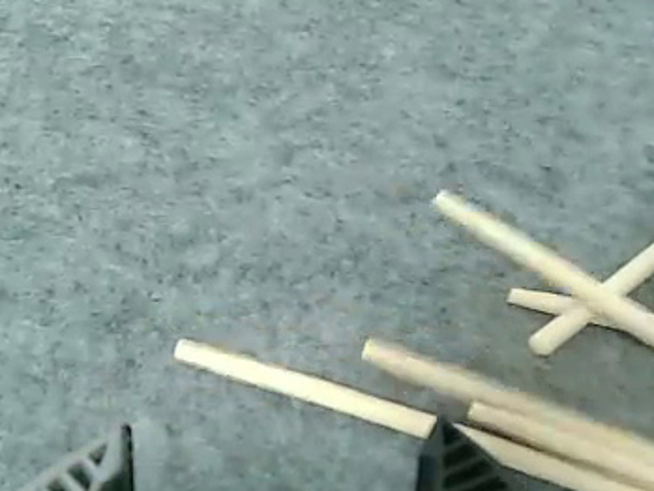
Who's farther from the camera here, the spot at (83, 81) or the spot at (47, 321)? Tell me briefly.
=> The spot at (83, 81) is deeper.
Work out how far the spot at (583, 6) is from the camera's viewpoint. Measure in cm. Tell me briefly.
=> The camera is 26.2 centimetres from the spot at (583, 6).
Give me the direct distance from the spot at (83, 81) to the spot at (415, 119). Measure in cm. Tell me briefly.
=> Looks like 9.0 centimetres.
Can you tell if the spot at (456, 480) is closer to the camera than the spot at (415, 119)? Return a boolean.
=> True
Quick one: depth of the spot at (486, 10)? Measure in cm. Tell me briefly.
=> Around 25.7 centimetres.
From where this photo was taken, how far away is the spot at (390, 195)? Measure in cm. Tell me briefly.
=> Approximately 22.3 centimetres.
